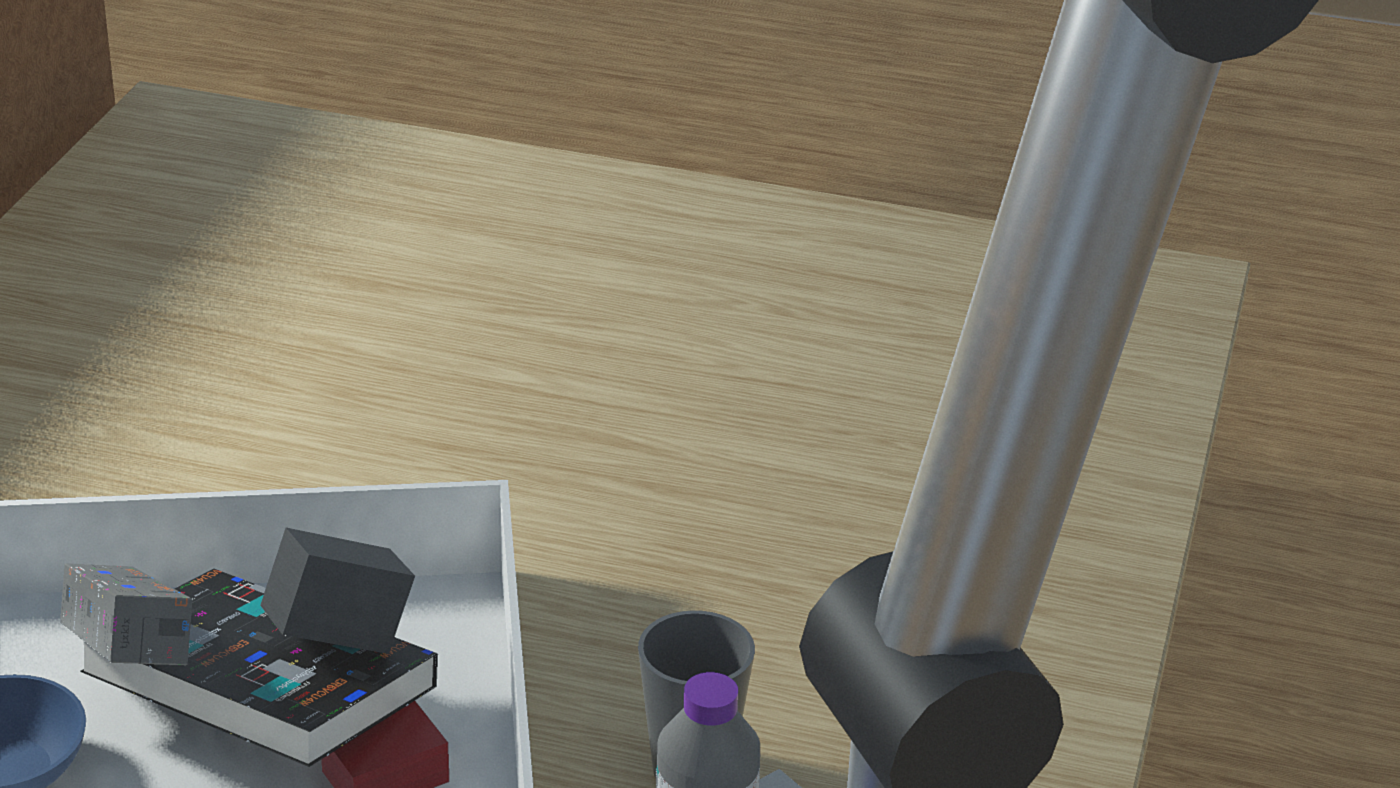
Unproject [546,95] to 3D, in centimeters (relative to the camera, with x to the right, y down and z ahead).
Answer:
(-21.2, -41.2, 366.0)

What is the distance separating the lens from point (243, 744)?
1.619 m

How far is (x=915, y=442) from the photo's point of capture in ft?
6.269

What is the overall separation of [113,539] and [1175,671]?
129.6 cm

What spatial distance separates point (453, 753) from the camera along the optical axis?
161.8 cm

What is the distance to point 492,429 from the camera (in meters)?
1.910

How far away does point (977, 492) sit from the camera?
51.40 inches

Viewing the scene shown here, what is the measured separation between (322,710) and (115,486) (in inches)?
14.64

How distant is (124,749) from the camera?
1613 millimetres

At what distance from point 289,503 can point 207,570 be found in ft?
0.251

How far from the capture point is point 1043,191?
1236 millimetres

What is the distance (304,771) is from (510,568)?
17.8 cm

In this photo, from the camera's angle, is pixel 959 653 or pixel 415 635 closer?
pixel 959 653

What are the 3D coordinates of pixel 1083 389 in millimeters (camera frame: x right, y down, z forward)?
(185, -2, 1279)

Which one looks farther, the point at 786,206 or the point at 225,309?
the point at 786,206

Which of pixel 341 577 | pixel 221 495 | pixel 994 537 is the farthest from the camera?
pixel 221 495

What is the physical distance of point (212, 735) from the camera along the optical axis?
162.5cm
